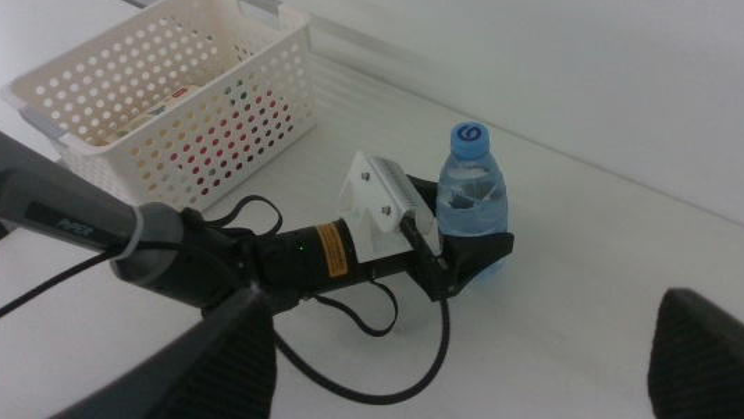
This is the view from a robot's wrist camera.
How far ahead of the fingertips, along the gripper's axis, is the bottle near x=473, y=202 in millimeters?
376
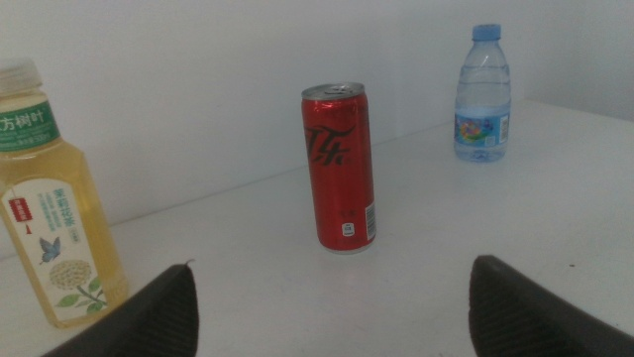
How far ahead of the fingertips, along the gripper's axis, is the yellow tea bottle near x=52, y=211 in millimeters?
188
